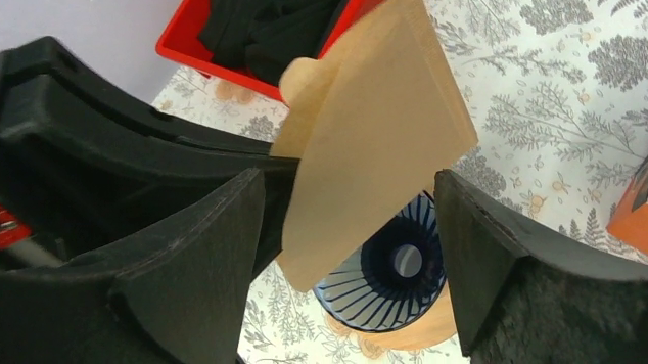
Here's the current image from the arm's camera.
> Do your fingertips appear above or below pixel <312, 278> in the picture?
above
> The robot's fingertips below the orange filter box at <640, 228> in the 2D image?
no
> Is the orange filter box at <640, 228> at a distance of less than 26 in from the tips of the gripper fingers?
yes
